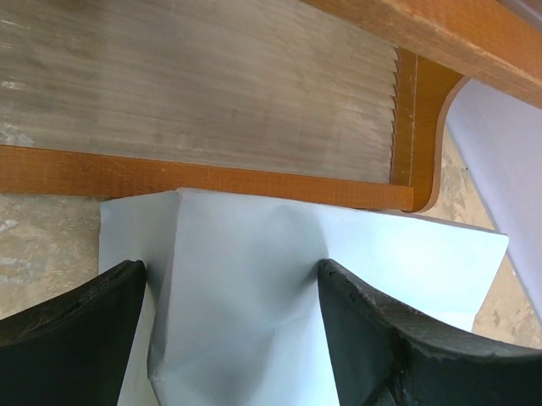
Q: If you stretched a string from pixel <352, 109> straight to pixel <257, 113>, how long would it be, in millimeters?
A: Measured point to point, pixel <352, 109> and pixel <257, 113> are 93 millimeters apart.
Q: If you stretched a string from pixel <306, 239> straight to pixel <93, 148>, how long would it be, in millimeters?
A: Measured point to point, pixel <306, 239> and pixel <93, 148> are 122 millimeters apart.
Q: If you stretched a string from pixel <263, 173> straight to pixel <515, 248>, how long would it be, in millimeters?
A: Measured point to point, pixel <263, 173> and pixel <515, 248> are 412 millimeters apart.
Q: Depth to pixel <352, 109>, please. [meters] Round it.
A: Pixel <352, 109> appears at a camera distance of 0.30 meters.
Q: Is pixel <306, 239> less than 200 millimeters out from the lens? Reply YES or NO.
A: YES
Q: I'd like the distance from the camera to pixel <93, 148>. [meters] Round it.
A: The distance from the camera to pixel <93, 148> is 0.18 meters.
